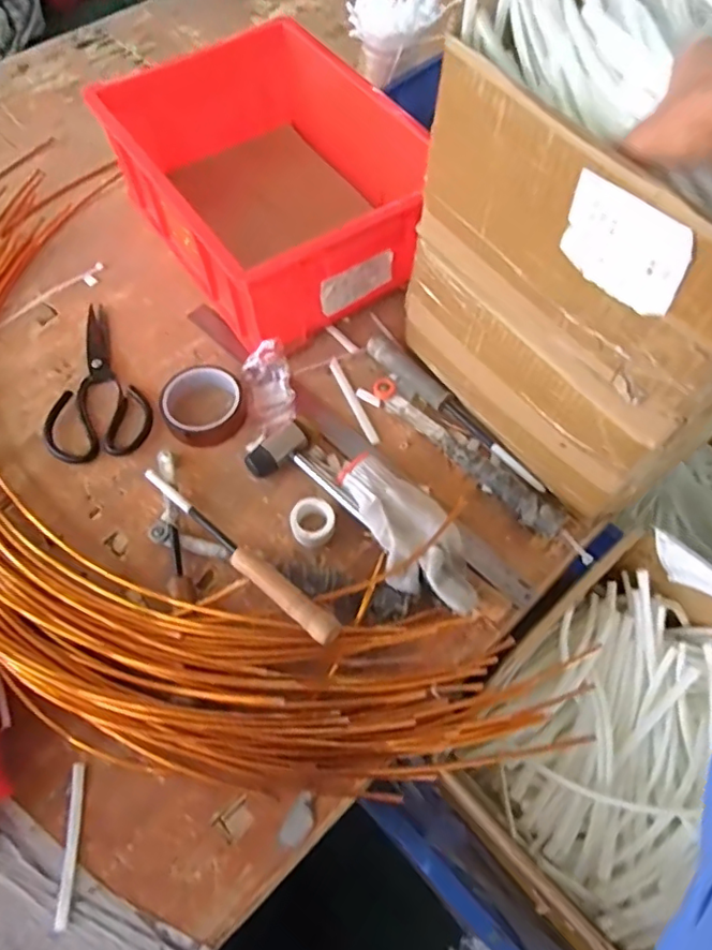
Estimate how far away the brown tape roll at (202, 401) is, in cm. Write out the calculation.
Endpoints: (159, 406), (247, 406)
True size ≈ 10.1 cm
Apparent size = 247 - 159 = 88 px
Focal length ≈ 600 px
Depth = focal length * true size / apparent size = 600 * 10.1 / 88 = 68.9 cm
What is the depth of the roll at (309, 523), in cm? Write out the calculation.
Endpoints: (312, 497), (312, 549)
True size ≈ 5.5 cm
Apparent size = 549 - 497 = 52 px
Depth = focal length * true size / apparent size = 600 * 5.5 / 52 = 63.5 cm
